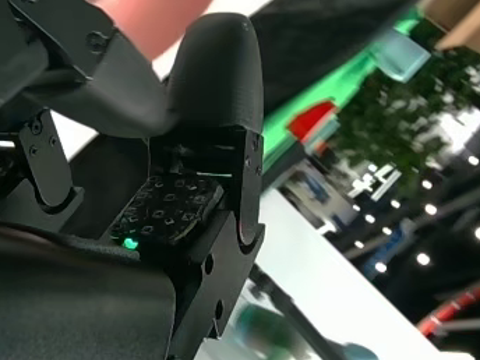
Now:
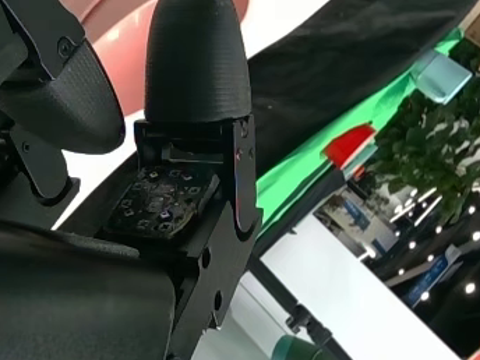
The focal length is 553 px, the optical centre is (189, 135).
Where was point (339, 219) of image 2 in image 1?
[300, 194]
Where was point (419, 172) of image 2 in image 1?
[377, 148]
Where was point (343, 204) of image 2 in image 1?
[305, 179]
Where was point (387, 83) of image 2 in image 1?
[348, 60]
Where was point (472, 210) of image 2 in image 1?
[428, 185]
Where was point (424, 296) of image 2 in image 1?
[381, 268]
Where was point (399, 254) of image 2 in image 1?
[357, 227]
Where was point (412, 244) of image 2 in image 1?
[370, 218]
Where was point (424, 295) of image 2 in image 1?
[380, 266]
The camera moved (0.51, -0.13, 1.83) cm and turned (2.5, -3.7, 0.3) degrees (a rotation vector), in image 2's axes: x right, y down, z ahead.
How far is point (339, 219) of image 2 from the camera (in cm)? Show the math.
Match in image 1: (300, 194)
Lens distortion: small
Corrected for the turn = (300, 194) rotated by (-2.5, 3.7, -0.3) degrees = (339, 219)
Disparity in x = 339 − 339 = 0 px, too small to triangulate
Estimated depth ≈ 528.2 cm
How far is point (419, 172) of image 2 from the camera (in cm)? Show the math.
Match in image 1: (377, 148)
Lens distortion: small
Corrected for the turn = (377, 148) rotated by (-2.5, 3.7, -0.3) degrees = (418, 172)
Disparity in x = 418 − 419 = -1 px, too small to triangulate
Estimated depth ≈ 326.9 cm
